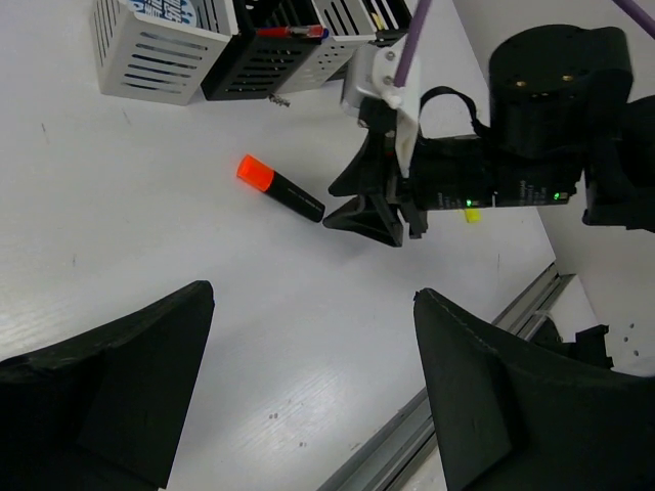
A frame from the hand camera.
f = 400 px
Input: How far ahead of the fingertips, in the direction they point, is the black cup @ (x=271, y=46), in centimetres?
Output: approximately 27.4cm
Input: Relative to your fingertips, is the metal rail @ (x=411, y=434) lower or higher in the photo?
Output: lower
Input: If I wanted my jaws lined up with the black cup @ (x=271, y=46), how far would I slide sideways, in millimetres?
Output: left: 45mm
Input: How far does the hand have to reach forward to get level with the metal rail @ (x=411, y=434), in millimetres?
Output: approximately 48mm
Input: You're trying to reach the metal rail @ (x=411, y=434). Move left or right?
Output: right
